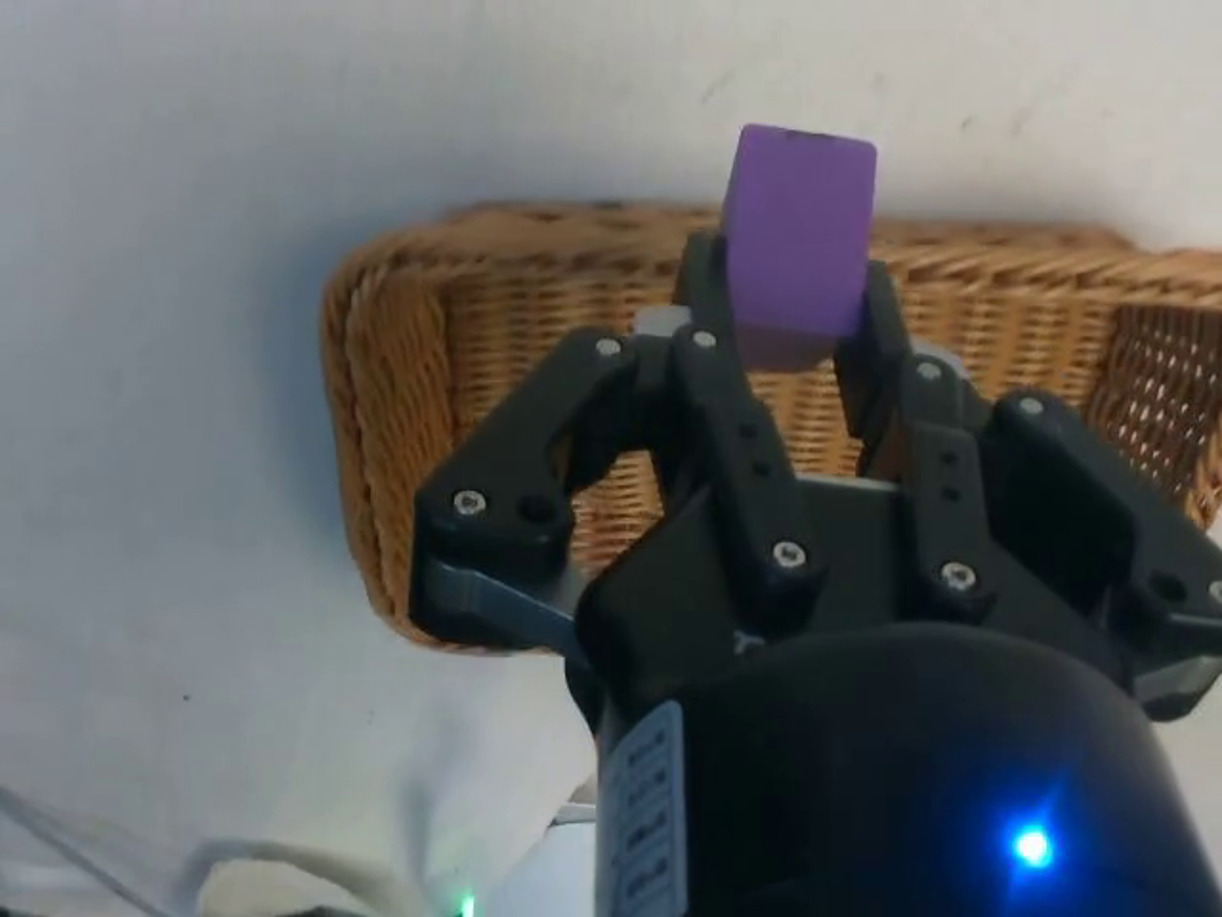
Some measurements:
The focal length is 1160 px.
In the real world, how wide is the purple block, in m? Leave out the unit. 0.025
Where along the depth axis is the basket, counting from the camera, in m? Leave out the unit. 0.402
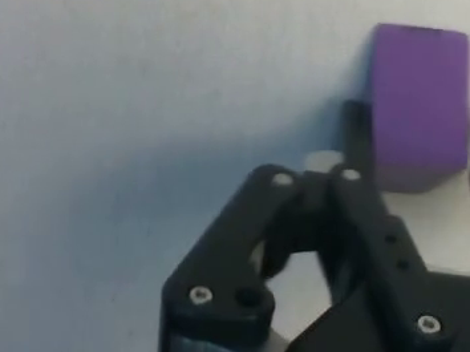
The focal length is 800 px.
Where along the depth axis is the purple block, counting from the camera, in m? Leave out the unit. 0.231
